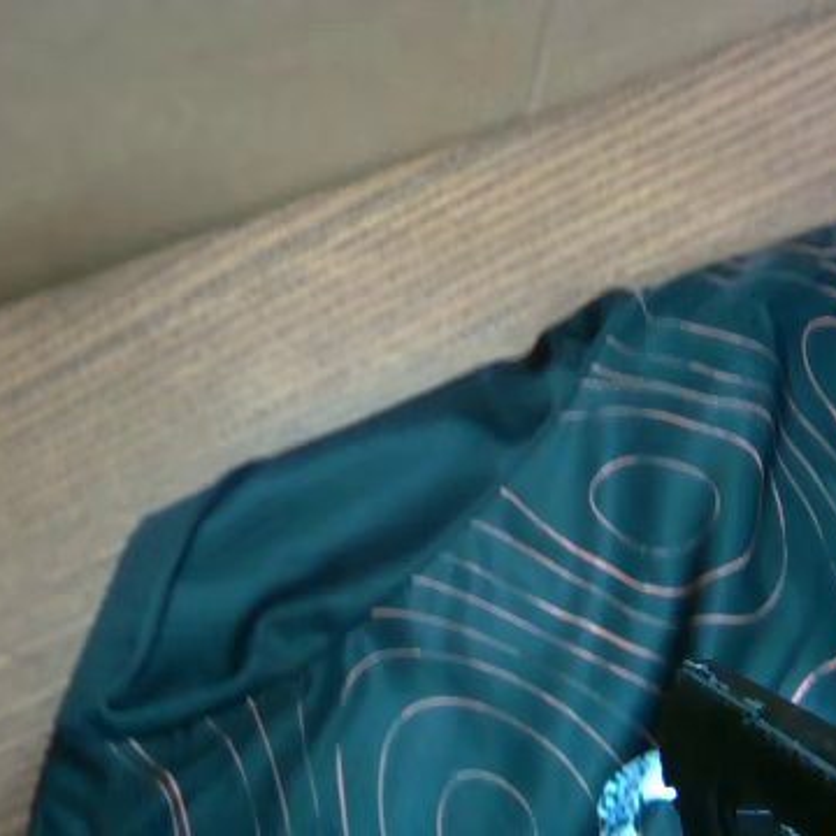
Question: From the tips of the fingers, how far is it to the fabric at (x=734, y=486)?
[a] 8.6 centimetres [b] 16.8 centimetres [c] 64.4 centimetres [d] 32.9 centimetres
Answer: [b]

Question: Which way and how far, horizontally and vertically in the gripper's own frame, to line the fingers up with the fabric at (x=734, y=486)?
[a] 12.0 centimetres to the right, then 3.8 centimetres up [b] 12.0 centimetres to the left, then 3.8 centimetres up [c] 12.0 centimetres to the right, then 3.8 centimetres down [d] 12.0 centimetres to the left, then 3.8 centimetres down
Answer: [c]

